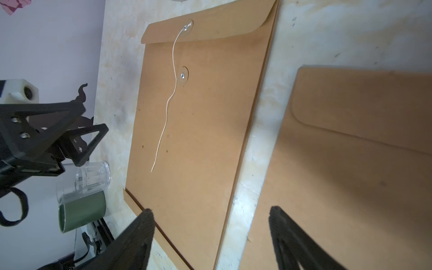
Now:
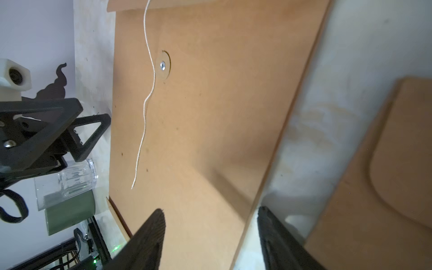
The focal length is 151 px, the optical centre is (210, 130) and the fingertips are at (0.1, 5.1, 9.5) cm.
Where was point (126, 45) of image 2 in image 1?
[153, 65]
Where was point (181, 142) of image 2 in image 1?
[195, 122]
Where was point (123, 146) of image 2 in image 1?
[144, 139]
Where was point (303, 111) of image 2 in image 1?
[264, 89]
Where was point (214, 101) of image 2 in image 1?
[218, 91]
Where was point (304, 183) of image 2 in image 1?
[268, 127]
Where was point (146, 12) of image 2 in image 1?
[175, 43]
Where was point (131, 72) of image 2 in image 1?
[156, 82]
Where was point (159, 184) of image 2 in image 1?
[177, 159]
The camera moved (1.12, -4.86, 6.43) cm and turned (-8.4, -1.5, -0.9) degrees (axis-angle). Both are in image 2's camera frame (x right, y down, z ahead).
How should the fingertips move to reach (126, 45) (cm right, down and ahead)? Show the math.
Same point in image 1: (153, 65)
Lens distortion: small
With the camera's turn undone = (153, 65) rotated by (8.4, 1.5, 0.9) degrees = (154, 37)
Disparity in x = 154 - 126 = 28 px
Pixels from centre = 154 - 210 = -56 px
Depth = (focal length * move right - pixels from centre * move ahead) / disparity = (151 * 1.12 - (-56) * 6.43) / 28 = (169.12 - (-360.08)) / 28 = 529.2 / 28 = 18.9 cm
Right of the camera: about -10.5 cm
Down from the camera: about -9.8 cm
From the fingertips = (right, down, depth) - fingertips = (-10.5, -9.8, 18.9) - (0.1, 5.1, 9.5) = (-10.6, -14.9, 9.4) cm
Between the fingers? no
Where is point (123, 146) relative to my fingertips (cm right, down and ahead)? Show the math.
Same point in image 1: (144, 139)
Lens distortion: small
With the camera's turn undone = (144, 139) rotated by (8.4, 1.5, 0.9) degrees = (149, 116)
Disparity in y = 116 - 146 = -30 px
Pixels from centre = 116 - 130 = -14 px
Depth = (focal length * move down - pixels from centre * move ahead) / disparity = (151 * (-4.86) - (-14) * 6.43) / (-30) = (-733.86 - (-90.02)) / (-30) = -643.84 / (-30) = 21.5 cm
Right of the camera = (x - centre x) * depth / focal length = (123 - 210) * 21.5 / 151 = -12.4 cm
Down from the camera = (y - centre y) * depth / focal length = (146 - 130) * 21.5 / 151 = 2.3 cm
From the fingertips = (right, down, depth) - fingertips = (-12.4, 2.3, 21.5) - (0.1, 5.1, 9.5) = (-12.5, -2.8, 12.0) cm
Between the fingers? no
